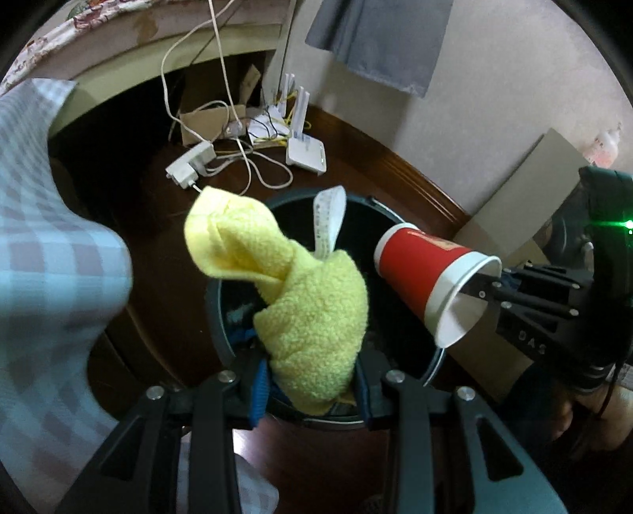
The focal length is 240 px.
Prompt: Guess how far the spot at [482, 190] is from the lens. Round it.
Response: 51cm

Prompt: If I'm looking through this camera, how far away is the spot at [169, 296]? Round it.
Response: 41cm

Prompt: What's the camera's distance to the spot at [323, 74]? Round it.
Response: 57cm

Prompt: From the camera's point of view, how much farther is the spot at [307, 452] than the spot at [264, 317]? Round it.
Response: 25cm

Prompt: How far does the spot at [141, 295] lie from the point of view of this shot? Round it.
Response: 39cm

